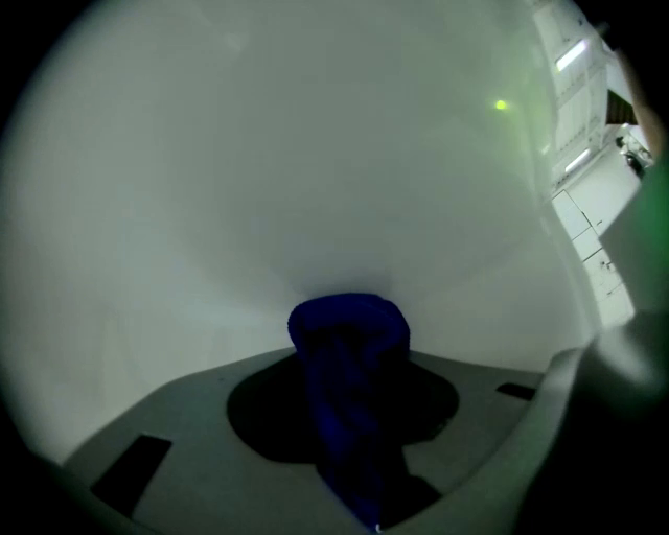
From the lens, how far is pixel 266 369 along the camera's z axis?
0.070 m

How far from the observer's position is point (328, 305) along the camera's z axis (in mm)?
103

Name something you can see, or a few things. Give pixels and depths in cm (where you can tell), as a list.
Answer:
- white inner wall [315,158]
- dark blue cloth [350,361]: 8.8 cm

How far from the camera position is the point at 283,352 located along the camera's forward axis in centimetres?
9.5
